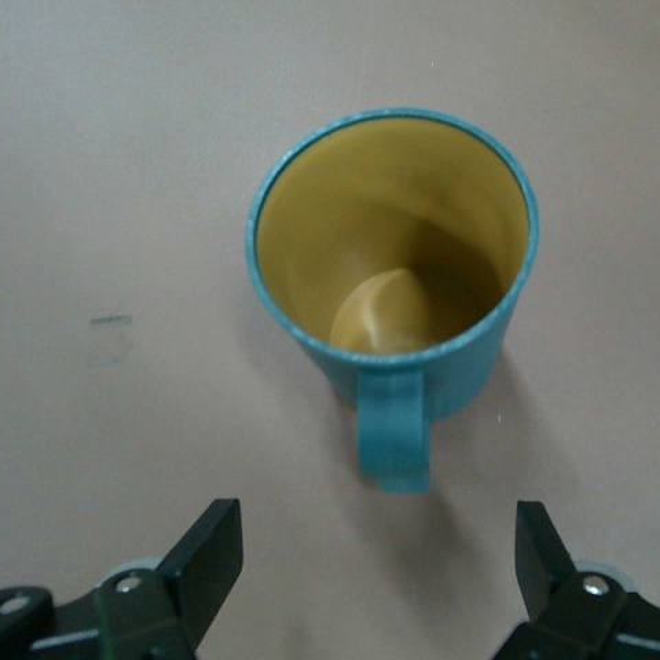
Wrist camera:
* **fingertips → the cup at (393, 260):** 124mm
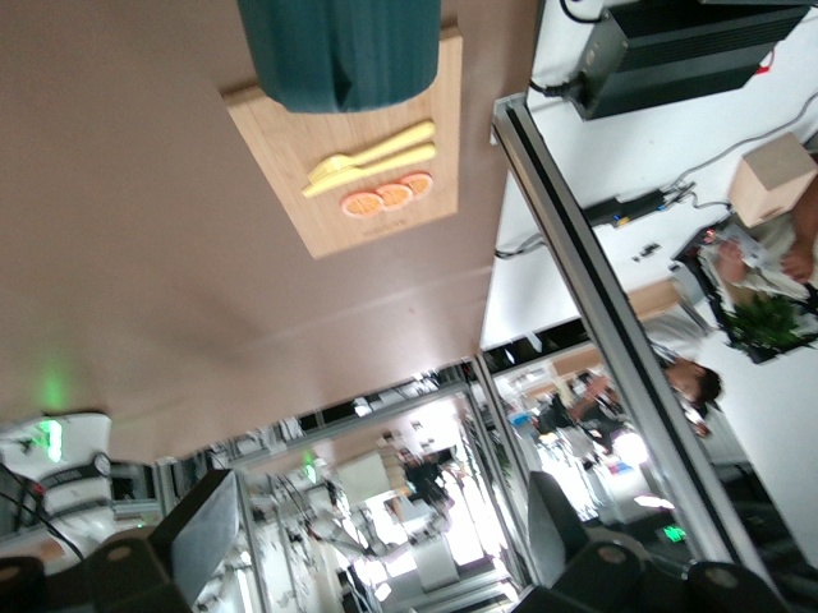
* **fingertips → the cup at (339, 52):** 151mm
